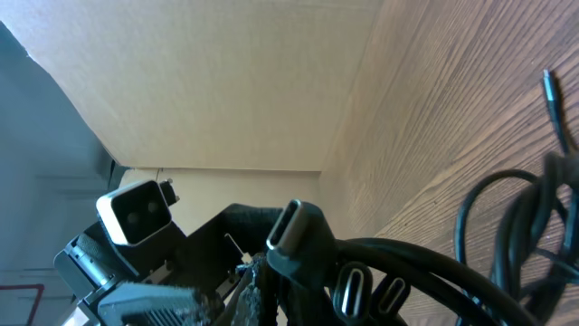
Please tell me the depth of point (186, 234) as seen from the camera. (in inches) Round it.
41in or so.
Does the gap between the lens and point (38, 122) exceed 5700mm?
no
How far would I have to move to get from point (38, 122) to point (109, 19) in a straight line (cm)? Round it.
Straight line: 310cm.
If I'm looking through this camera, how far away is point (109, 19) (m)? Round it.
Close to 0.58m.
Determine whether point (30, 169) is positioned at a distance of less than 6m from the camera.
yes
